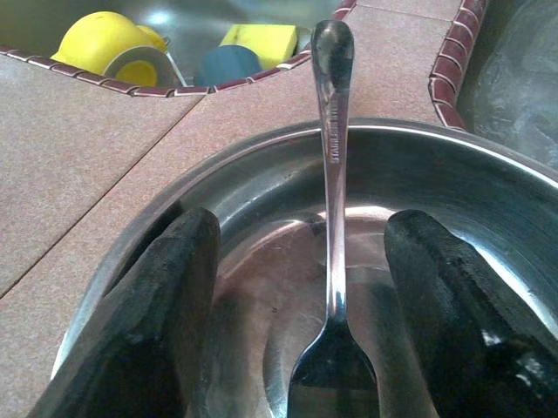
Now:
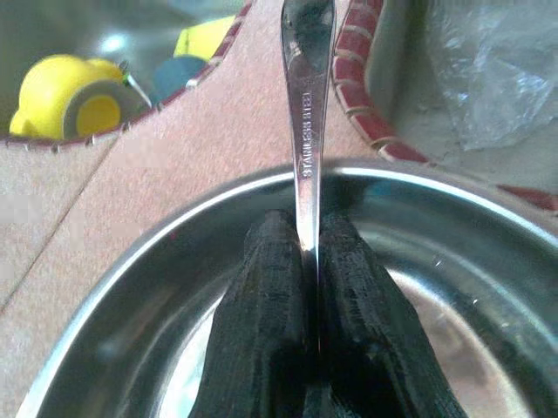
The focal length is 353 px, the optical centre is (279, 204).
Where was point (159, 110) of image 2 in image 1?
[250, 82]
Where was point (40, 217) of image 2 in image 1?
[112, 154]
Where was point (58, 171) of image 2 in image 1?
[134, 115]
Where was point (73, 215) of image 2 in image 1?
[151, 160]
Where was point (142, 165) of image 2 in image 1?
[231, 128]
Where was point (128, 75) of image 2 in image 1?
[167, 51]
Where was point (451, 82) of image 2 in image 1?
[487, 137]
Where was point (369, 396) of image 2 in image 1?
on the gripper
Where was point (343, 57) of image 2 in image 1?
[441, 80]
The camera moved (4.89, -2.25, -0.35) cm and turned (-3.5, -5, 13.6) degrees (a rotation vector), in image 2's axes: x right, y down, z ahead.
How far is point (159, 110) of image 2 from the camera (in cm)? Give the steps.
In image 1: (250, 82)
Lens distortion: small
With the camera's turn undone = (250, 82) rotated by (3.5, 5, -13.6) degrees = (249, 65)
Disparity in x = 249 - 159 = 90 px
Pixels from centre = 249 - 279 = -30 px
Depth = (focal length · move right - pixels from centre · move ahead) / disparity = (353 · 4.89 - (-30) · (-0.35)) / 90 = (1726.17 - 10.5) / 90 = 1715.67 / 90 = 19.1 cm
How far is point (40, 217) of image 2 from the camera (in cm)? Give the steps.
In image 1: (112, 154)
Lens distortion: small
With the camera's turn undone = (112, 154) rotated by (3.5, 5, -13.6) degrees = (138, 170)
Disparity in x = 138 - 40 = 98 px
Pixels from centre = 138 - 279 = -141 px
Depth = (focal length · move right - pixels from centre · move ahead) / disparity = (353 · 4.89 - (-141) · (-0.35)) / 98 = (1726.17 - 49.35) / 98 = 1676.82 / 98 = 17.1 cm
